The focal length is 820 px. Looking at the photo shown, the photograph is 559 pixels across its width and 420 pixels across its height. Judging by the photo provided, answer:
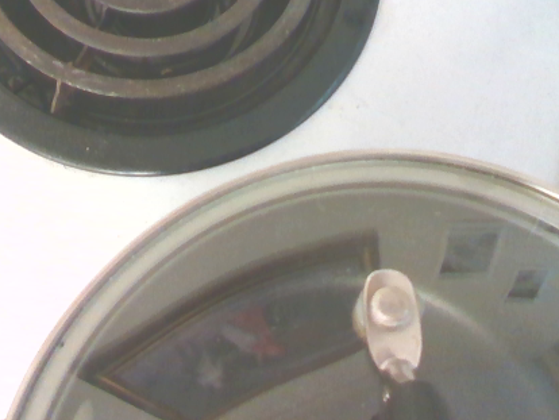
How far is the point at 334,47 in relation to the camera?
31.2 cm

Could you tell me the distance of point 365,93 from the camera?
12.37 inches

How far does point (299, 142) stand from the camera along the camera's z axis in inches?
12.18

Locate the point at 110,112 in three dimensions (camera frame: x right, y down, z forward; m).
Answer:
(-0.063, -0.036, 0.300)

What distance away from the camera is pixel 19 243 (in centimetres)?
29.4

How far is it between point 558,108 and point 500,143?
2.7 centimetres

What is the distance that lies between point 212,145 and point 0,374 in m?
0.109

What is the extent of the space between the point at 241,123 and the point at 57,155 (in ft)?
0.225

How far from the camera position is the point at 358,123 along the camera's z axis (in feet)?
1.023

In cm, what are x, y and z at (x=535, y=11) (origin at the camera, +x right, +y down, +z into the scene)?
(10.1, -7.9, 32.6)

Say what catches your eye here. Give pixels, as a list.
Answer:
- lid (268, 366)

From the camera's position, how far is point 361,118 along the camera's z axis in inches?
12.29

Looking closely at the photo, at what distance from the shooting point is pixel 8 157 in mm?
300

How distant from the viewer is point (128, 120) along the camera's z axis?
0.302 metres

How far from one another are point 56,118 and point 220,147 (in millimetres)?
62
